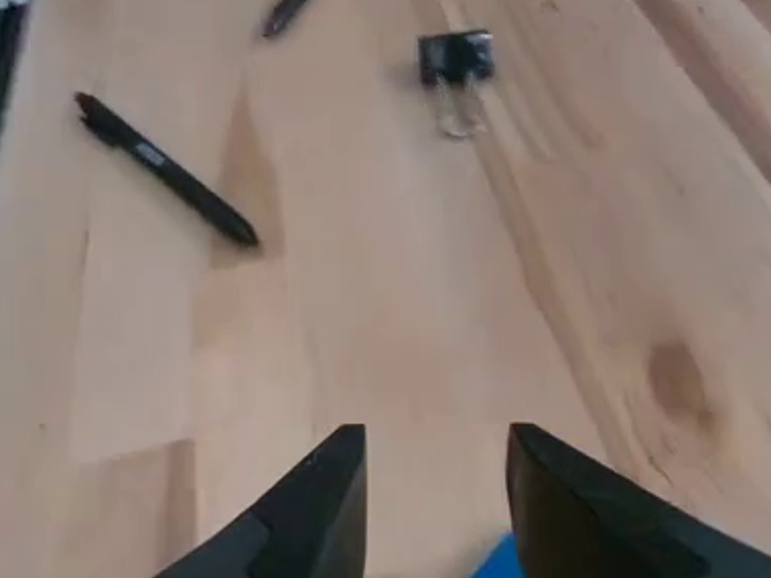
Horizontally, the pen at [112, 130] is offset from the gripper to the left.
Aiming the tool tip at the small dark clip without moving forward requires 2 cm right and 7 cm up.
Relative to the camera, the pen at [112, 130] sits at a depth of 30 cm.
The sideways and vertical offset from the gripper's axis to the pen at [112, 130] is 13 cm left and 4 cm up.
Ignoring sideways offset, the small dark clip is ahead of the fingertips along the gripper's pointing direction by 22 cm.
